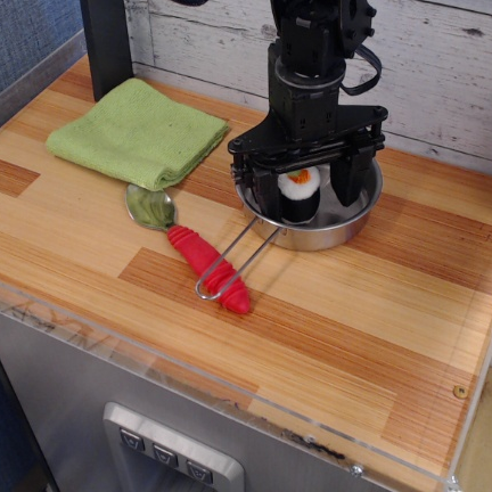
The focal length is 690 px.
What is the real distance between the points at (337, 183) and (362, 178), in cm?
2.6
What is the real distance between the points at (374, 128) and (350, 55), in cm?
7.4
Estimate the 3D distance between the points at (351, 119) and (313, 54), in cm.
7.0
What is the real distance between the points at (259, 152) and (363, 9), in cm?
10.1
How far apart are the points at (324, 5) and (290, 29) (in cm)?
2.3
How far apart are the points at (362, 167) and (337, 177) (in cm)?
2.9
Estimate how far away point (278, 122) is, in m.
0.430
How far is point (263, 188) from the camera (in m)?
0.429
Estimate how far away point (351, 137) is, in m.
0.438
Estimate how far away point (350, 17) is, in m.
0.356
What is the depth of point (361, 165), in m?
0.441
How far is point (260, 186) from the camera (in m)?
0.427
